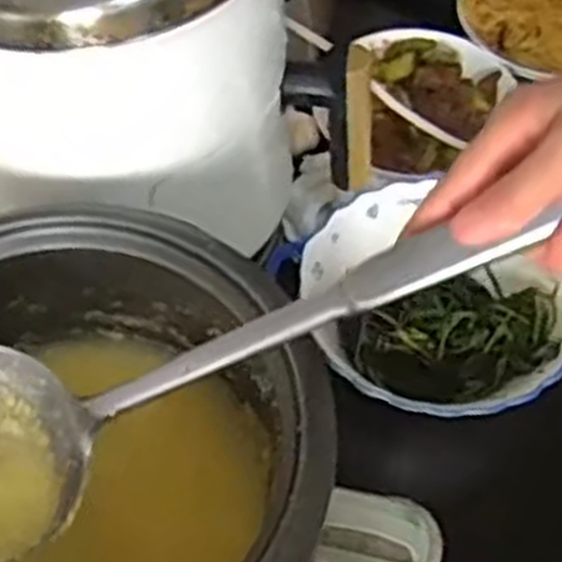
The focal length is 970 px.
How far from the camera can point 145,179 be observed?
583mm

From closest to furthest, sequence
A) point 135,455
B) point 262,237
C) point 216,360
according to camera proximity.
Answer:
point 216,360 < point 135,455 < point 262,237

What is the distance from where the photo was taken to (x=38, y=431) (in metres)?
0.50

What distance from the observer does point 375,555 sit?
65.1cm

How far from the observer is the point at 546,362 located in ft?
2.27

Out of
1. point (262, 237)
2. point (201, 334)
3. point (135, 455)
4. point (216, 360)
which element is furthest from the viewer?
point (262, 237)

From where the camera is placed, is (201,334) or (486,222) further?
(201,334)

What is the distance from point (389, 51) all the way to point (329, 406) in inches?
21.85

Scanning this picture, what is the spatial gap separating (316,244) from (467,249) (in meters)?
0.37

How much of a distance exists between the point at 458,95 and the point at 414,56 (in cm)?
6.7

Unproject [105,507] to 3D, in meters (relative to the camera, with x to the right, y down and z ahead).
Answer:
(-0.120, 0.155, 0.654)

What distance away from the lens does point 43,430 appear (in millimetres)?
497

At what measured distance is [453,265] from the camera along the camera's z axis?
1.276 ft

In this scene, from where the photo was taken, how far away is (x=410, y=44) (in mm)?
944

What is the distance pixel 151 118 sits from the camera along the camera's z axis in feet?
1.98

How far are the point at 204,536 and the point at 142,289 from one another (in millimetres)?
199

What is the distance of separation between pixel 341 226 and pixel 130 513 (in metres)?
0.27

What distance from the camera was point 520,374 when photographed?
0.71 m

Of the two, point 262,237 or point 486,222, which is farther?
point 262,237

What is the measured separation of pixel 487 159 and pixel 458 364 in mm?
358

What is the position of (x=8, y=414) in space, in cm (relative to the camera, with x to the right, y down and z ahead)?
(-14.4, 7.0, 49.9)

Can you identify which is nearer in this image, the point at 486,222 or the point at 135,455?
the point at 486,222

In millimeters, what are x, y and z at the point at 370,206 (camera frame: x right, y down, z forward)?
(68, -58, 766)
